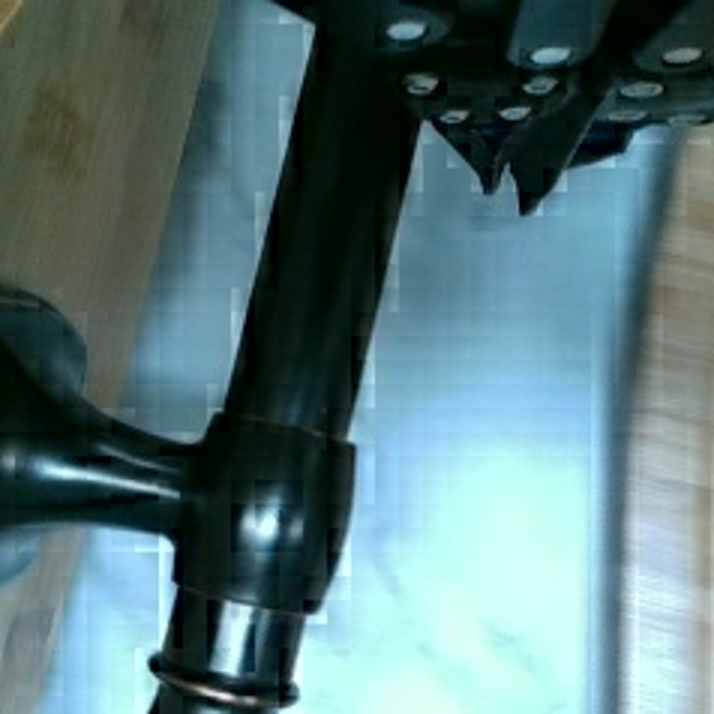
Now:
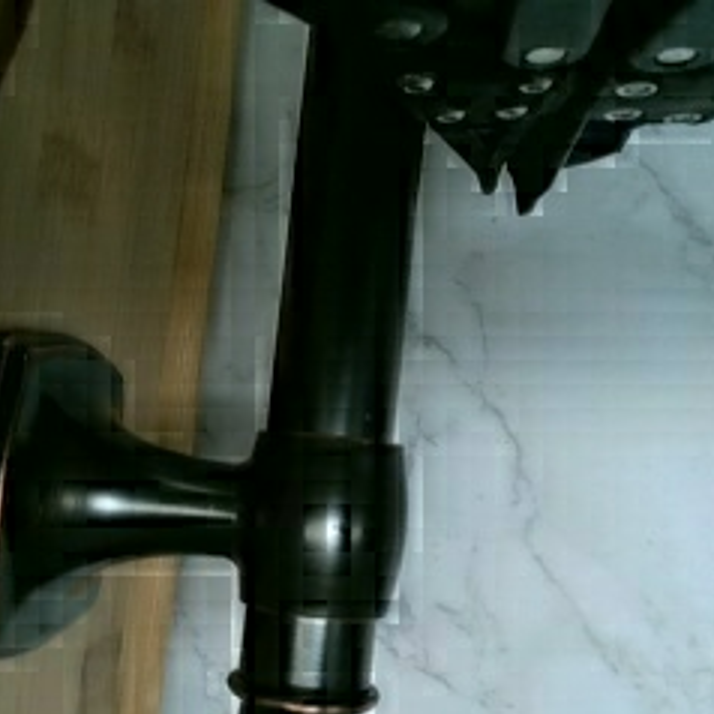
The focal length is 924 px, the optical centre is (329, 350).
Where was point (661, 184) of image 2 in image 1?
[228, 159]
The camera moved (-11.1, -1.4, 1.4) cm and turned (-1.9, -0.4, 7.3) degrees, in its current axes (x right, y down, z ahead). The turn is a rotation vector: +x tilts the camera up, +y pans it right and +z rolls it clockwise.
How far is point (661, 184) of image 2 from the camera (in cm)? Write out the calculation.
Same point in image 1: (228, 159)
Lens distortion: small
With the camera's turn undone = (228, 159) rotated by (1.9, 0.4, -7.3) degrees = (208, 141)
Parallax in x = 208 - 661 = -453 px
Pixels from centre = 208 - 329 = -121 px
Depth = (focal length * move right - pixels from centre * move ahead) / parallax = (924 * (-11.1) - (-121) * 1.4) / (-453) = (-10256.4 - (-169.4)) / (-453) = -10087 / (-453) = 22.3 cm
